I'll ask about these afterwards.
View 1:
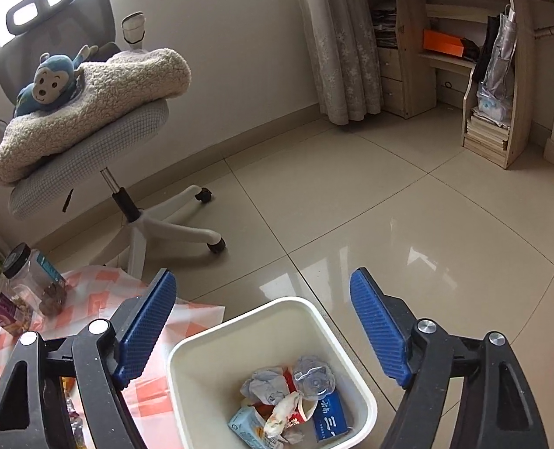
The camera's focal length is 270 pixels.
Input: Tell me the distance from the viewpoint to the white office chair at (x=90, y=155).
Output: 436 millimeters
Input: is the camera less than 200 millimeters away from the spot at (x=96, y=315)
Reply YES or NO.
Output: NO
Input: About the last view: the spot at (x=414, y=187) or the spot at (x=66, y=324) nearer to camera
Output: the spot at (x=66, y=324)
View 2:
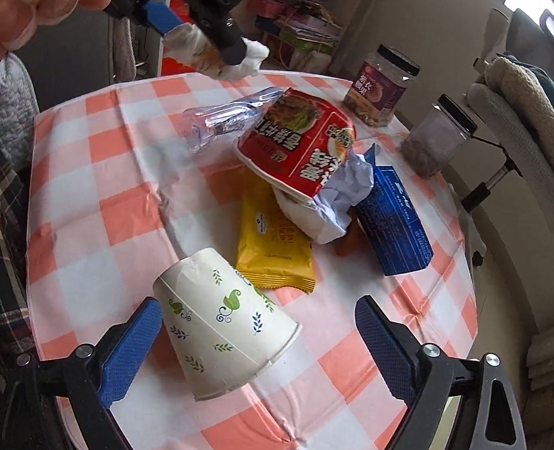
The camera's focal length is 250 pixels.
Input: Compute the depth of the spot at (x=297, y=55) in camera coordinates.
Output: 1108 millimeters
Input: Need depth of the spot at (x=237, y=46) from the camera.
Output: 119 millimeters
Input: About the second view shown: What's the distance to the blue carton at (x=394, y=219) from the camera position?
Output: 225 millimeters
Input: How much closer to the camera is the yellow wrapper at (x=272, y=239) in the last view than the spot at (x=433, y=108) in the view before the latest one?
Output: 989 millimeters
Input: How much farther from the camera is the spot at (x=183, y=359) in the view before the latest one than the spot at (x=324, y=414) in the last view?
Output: 179 millimeters
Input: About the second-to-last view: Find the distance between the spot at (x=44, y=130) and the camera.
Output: 373 millimeters
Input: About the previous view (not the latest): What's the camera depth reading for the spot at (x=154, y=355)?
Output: 340 millimeters
